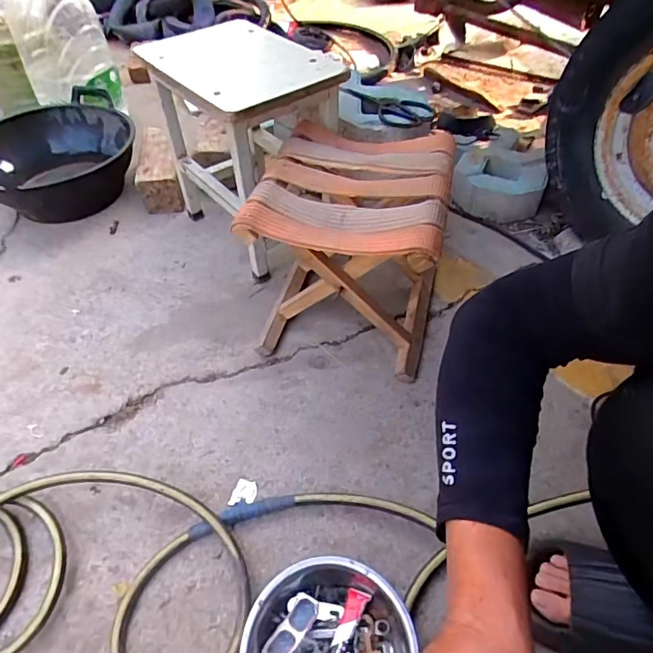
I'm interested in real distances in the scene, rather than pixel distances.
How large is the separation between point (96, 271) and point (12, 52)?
0.625 metres

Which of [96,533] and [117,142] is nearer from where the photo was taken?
[96,533]

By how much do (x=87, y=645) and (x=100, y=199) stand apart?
87.2 cm

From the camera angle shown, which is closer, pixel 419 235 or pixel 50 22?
pixel 419 235

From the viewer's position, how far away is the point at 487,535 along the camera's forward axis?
10.57 inches

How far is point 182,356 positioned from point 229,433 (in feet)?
0.590

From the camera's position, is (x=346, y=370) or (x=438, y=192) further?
(x=346, y=370)

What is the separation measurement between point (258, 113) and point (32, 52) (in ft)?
2.685

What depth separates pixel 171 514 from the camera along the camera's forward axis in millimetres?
676

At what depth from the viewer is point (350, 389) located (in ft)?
2.621

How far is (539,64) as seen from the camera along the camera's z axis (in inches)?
69.97

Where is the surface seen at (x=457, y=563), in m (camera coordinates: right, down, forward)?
(0.072, 0.131, 0.268)

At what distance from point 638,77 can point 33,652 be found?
1.186 meters

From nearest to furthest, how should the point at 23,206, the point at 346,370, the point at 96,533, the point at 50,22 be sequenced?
the point at 96,533
the point at 346,370
the point at 23,206
the point at 50,22

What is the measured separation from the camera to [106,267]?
0.990 m

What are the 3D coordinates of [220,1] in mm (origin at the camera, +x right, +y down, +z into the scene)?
(-374, -1152, 1723)

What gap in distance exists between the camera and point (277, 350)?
85.2cm

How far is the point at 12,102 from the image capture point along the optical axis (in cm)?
127.4

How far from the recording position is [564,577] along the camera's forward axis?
583 millimetres

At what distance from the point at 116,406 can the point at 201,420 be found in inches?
5.80

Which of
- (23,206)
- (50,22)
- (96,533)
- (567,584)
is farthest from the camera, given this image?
(50,22)

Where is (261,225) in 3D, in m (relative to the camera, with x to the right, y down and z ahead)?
(-0.085, -0.132, 0.638)

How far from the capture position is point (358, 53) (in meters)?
1.789
